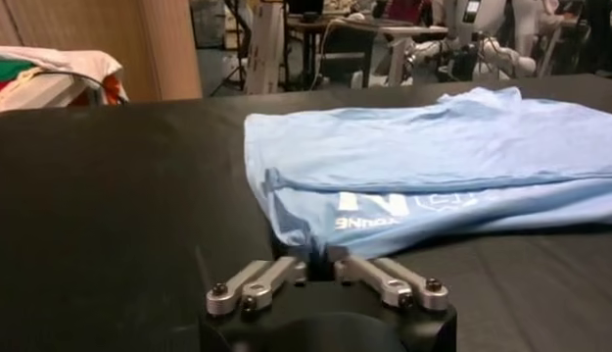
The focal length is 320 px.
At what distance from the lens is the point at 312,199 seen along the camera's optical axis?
0.284m

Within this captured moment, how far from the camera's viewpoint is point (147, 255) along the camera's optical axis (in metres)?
0.231

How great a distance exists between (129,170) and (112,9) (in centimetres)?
155.8

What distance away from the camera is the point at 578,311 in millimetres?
198

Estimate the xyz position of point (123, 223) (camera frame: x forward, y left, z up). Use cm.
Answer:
(26.2, 15.0, -3.9)

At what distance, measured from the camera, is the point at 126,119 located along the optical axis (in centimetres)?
45.5

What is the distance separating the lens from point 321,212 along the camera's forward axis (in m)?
0.272

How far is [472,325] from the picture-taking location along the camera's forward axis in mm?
188

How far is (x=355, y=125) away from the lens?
42.9cm

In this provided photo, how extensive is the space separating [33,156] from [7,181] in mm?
55

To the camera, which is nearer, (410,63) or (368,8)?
(410,63)

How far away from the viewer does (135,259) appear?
0.227 metres

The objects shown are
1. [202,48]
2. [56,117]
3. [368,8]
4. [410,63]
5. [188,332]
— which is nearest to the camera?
[188,332]

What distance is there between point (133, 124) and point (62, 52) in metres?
0.703

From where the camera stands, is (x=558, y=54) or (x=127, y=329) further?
(x=558, y=54)

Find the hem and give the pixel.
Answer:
(313, 234)

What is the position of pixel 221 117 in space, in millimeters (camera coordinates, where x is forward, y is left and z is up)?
(465, 122, 85)

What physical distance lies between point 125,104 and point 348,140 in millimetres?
365
